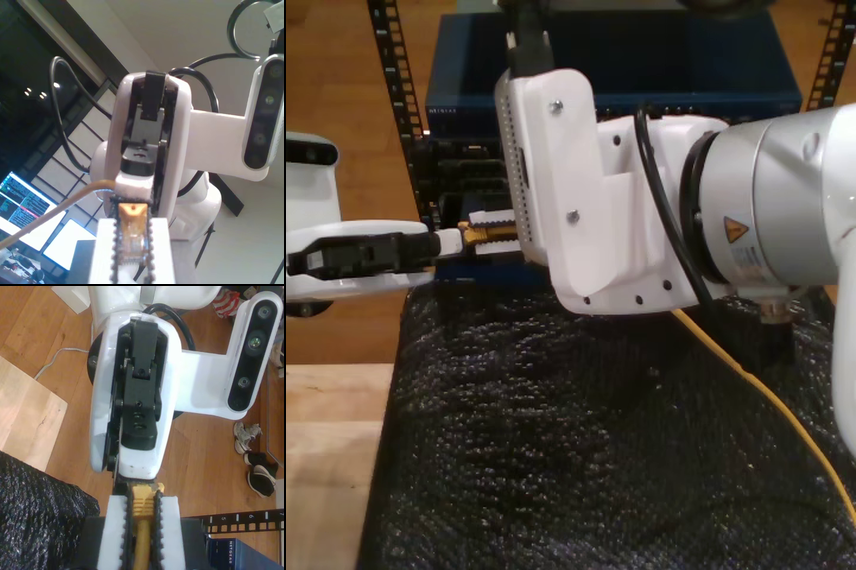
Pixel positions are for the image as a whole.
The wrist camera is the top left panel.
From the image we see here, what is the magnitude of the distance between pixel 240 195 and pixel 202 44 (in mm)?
1646

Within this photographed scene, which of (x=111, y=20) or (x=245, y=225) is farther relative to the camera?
(x=245, y=225)

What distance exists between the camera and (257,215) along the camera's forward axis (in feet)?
10.74

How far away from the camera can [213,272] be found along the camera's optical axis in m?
3.10

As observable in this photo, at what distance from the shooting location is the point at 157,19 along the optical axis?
8.517 ft

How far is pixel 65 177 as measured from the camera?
2675 mm

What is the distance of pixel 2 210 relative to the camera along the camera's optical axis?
1.94 m

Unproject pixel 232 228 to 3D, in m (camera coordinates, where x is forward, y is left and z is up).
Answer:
(3.311, -0.825, -0.792)

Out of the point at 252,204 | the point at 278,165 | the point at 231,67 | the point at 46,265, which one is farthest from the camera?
the point at 252,204

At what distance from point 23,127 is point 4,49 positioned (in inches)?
23.38

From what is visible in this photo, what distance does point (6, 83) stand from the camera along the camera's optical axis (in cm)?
272.0

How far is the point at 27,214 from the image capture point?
79.84 inches

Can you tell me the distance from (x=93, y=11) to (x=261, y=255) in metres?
2.35

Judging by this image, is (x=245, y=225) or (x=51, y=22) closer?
(x=51, y=22)

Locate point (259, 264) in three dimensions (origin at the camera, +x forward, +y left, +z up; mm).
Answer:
(2933, -953, -986)

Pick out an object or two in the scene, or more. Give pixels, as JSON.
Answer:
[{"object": "cable", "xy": [40, 218]}, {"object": "clear plug", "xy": [131, 234]}]

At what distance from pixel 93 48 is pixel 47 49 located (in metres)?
0.36

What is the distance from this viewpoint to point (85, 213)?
261.8 cm
